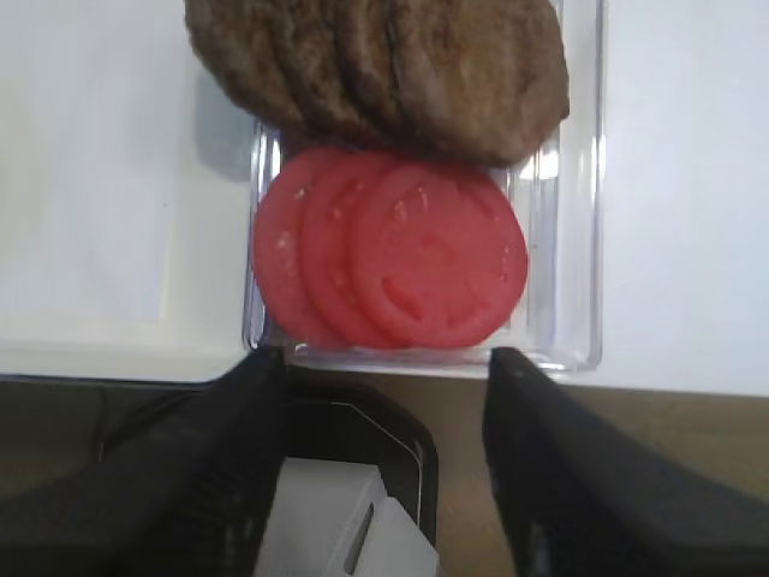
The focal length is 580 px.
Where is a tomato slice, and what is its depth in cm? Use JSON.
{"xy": [439, 269], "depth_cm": 23.4}
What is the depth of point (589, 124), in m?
0.261
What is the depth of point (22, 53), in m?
0.284
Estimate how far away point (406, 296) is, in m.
0.226
